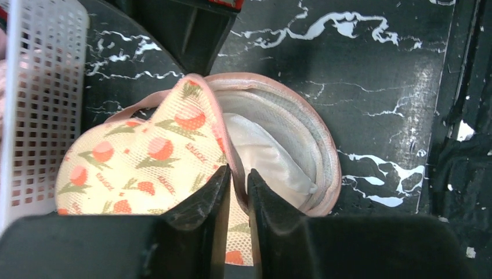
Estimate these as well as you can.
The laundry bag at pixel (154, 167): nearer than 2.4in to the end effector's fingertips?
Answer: No.
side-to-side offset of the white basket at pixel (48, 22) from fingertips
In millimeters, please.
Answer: left by 222
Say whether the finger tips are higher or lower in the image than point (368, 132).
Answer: Lower.
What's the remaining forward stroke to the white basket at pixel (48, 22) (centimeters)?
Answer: 20.5
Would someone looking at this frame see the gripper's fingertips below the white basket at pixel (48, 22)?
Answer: Yes.
